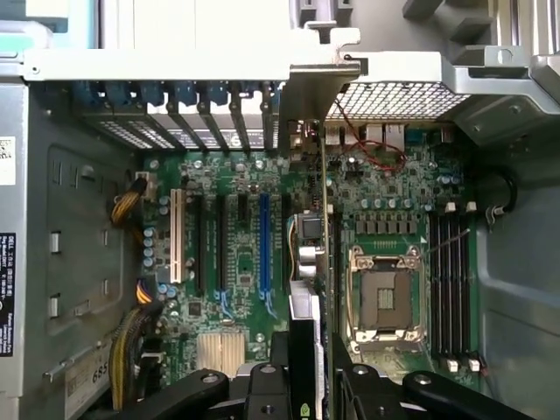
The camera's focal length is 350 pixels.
Prompt: How far is the spot at pixel (156, 325) from where the picture was taken?
A. 32.0 centimeters
B. 16.4 centimeters
C. 8.4 centimeters
Response: A

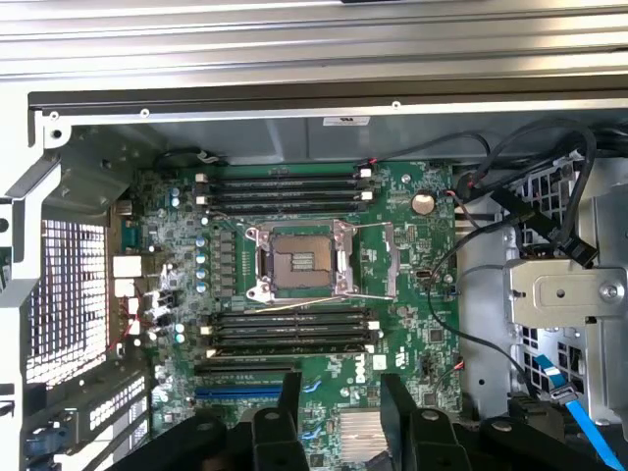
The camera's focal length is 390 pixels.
Prompt: How far is the spot at pixel (23, 369) from where the picture was taken?
A. 39.1 centimeters
B. 20.6 centimeters
C. 74.0 centimeters
Response: B

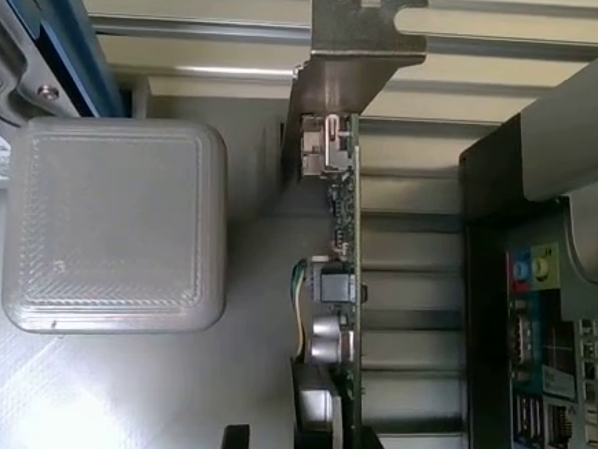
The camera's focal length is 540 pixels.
Prompt: How far is the spot at pixel (595, 42) from where the picture was taken?
A. 5.9 centimeters
B. 2.8 centimeters
C. 25.6 centimeters
D. 12.3 centimeters
Response: C

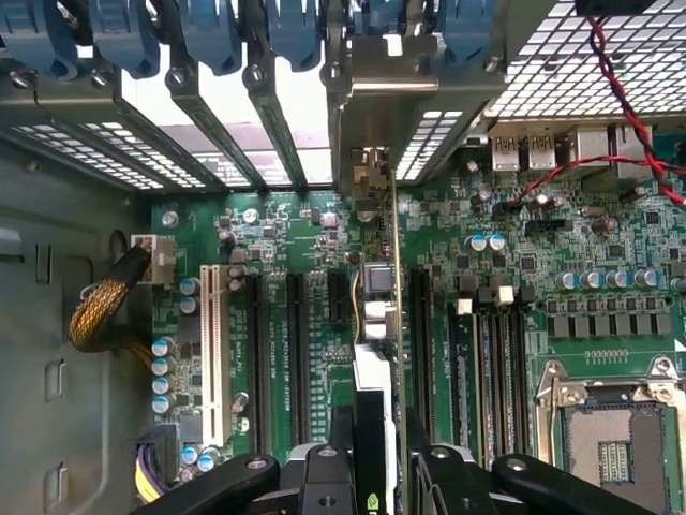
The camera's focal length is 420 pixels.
Prompt: How far is the spot at pixel (504, 124) from where the picture was taken?
A. 28.7 centimeters
B. 43.6 centimeters
C. 66.1 centimeters
D. 18.9 centimeters
Response: D

